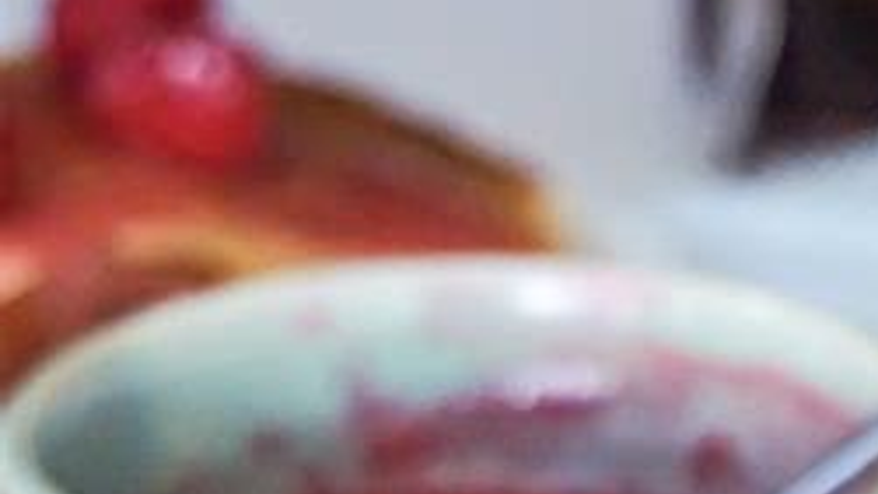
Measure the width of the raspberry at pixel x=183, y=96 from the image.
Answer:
1.6cm
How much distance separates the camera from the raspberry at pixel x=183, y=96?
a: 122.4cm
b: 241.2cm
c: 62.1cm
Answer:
c
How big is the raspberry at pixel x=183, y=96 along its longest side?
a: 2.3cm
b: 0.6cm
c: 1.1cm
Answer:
a
